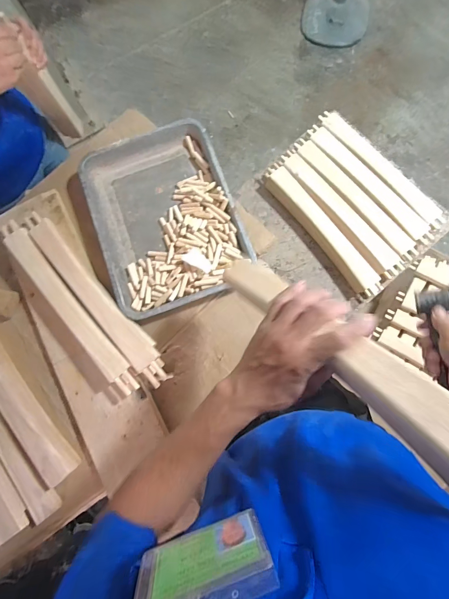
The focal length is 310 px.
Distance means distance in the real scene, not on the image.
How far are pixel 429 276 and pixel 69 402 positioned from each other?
1.16 m

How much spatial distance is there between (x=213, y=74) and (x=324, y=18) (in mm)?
618

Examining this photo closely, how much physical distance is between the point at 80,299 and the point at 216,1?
1959 millimetres

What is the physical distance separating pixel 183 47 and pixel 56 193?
1.45m

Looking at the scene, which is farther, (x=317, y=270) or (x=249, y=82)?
(x=249, y=82)

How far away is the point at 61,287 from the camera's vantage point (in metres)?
0.60

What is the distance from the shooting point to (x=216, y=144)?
1582 mm

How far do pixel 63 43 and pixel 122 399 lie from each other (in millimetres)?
2020

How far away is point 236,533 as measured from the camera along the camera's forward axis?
0.835 ft

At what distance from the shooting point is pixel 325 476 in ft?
1.02

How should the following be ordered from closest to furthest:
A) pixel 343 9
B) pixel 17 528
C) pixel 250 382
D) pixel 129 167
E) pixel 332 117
1. pixel 250 382
2. pixel 17 528
3. pixel 129 167
4. pixel 332 117
5. pixel 343 9

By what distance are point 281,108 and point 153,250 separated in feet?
4.35

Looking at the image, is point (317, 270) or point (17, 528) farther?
point (317, 270)

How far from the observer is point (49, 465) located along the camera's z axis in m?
0.57

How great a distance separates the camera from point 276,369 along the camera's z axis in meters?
0.33

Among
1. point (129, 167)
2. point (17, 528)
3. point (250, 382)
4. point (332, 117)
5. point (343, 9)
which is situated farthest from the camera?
point (343, 9)

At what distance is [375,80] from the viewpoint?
1.61m

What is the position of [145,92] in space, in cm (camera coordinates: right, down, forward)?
(-41.2, -108.1, 162.0)

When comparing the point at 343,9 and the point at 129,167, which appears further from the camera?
the point at 343,9

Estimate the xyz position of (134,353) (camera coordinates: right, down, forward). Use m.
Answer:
(-0.171, 0.102, 0.587)

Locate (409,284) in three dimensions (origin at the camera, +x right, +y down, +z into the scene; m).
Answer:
(0.649, -0.053, 1.090)

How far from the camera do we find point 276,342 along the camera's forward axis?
334mm

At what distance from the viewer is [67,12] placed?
1.72 m
